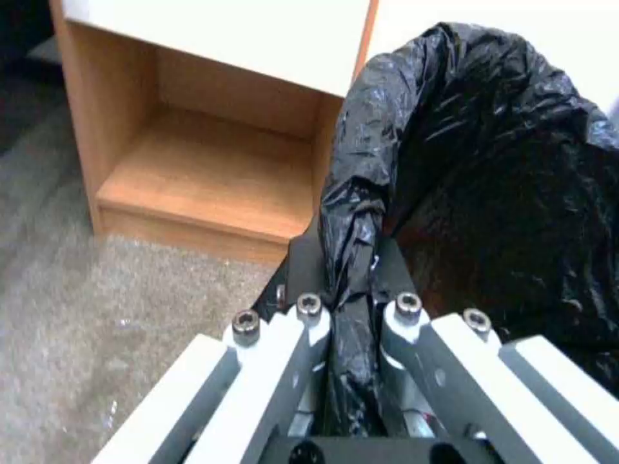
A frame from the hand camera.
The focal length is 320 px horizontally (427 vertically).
How far does the spot at 353,388 lie from the point of view of this shot? Use millimeters. Use a full sentence.
The distance between the lens and the spot at 353,388 is 89 mm.

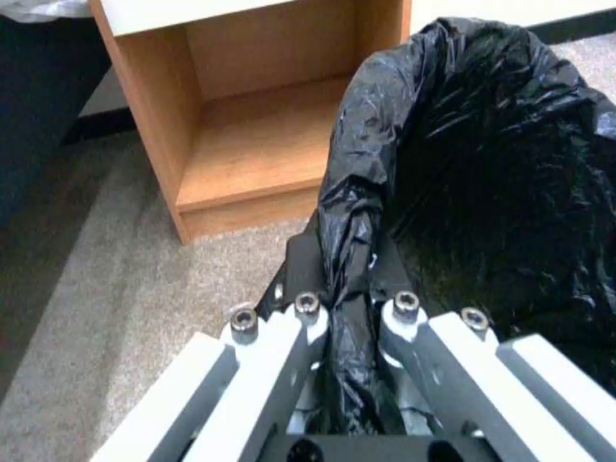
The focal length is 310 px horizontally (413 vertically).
How far does the spot at 572,191 lie from the point of view of this shot? Use millimeters. Use a full sentence.
The distance between the lens and the spot at 572,191 is 189 mm.

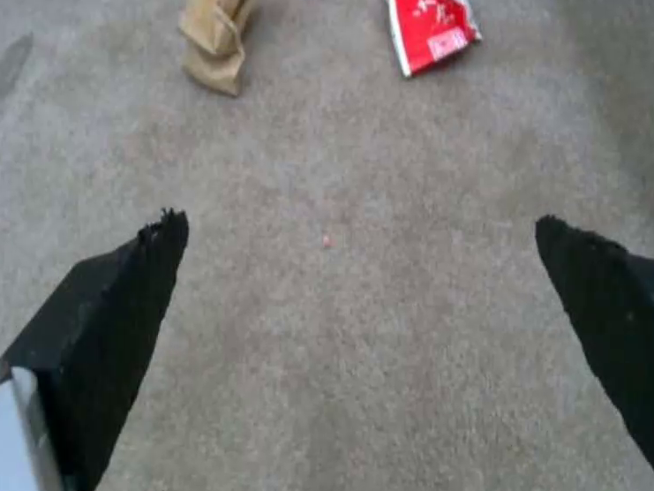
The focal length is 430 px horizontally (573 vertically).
How far does the spot at 433,69 lie from the point of view of this shot? Use millimeters. Use a full sentence.
The distance between the lens and the spot at 433,69 is 476 mm.

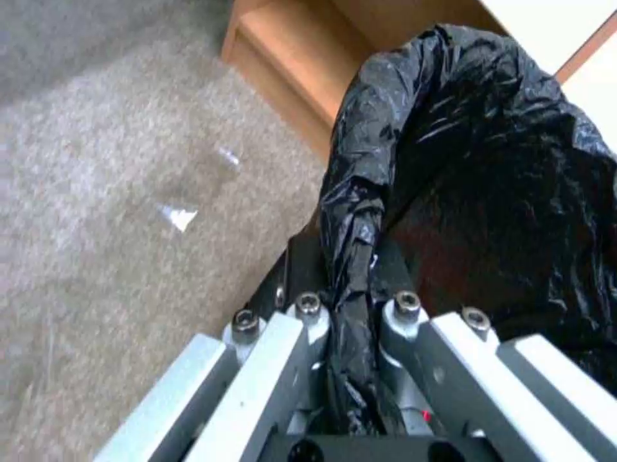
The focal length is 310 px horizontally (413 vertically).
How far does the spot at 245,159 lie from the point of view of this shot? Use millimeters. Use a full sentence.
The distance between the lens and the spot at 245,159 is 468 mm.

